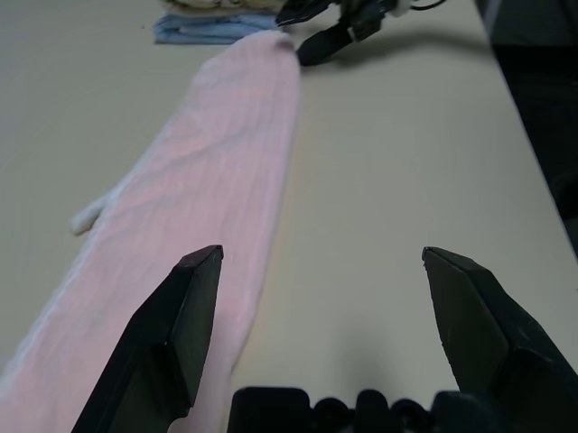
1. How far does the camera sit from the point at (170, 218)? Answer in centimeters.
25.5 cm
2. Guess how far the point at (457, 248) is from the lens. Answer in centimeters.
22.4 cm
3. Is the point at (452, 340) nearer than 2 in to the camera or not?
No
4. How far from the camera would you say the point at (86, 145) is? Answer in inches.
12.9 in
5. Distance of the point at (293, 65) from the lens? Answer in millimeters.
392 mm
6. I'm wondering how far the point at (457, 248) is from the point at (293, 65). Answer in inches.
10.7 in
